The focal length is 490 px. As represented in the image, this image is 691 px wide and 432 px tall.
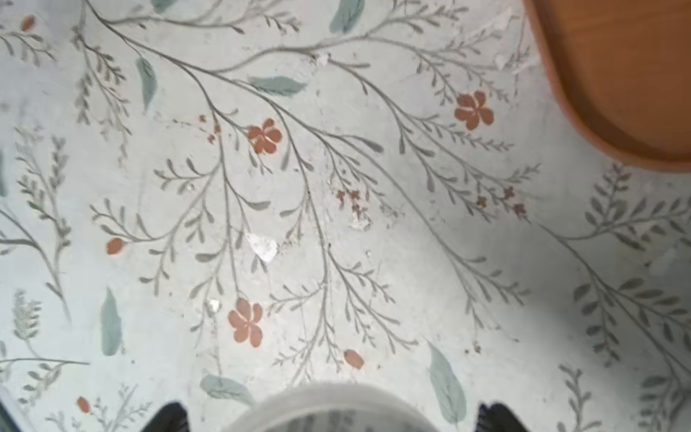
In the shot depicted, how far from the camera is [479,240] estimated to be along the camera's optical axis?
17.7cm

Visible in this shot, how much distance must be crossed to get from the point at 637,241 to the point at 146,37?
22.3 cm

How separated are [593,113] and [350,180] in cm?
9.0

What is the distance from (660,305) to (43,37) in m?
0.302

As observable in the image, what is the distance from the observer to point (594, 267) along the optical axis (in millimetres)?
165

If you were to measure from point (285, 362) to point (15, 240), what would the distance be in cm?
16.2

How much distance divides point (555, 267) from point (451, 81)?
0.236ft

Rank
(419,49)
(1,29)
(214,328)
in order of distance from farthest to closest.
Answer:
(1,29)
(214,328)
(419,49)

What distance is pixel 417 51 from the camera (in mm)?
185

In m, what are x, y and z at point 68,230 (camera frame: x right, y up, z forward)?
(-0.138, -0.005, 0.242)

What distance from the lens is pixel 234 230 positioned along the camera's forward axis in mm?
211

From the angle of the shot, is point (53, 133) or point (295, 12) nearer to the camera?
point (295, 12)

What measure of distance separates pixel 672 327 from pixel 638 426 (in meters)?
0.031

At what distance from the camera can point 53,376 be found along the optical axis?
24.2cm

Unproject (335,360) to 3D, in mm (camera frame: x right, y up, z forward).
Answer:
(-4, -51, 195)

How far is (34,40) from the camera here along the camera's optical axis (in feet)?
0.832

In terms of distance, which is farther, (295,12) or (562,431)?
(295,12)

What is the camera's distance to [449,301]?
0.181m

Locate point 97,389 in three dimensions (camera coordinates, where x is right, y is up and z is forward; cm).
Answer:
(-11.5, -7.3, 23.3)

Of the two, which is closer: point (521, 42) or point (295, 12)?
point (521, 42)

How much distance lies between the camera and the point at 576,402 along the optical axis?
0.167 metres

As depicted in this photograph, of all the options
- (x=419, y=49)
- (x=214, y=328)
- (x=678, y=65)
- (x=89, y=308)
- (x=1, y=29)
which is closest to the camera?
(x=678, y=65)

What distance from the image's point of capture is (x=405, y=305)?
186 mm
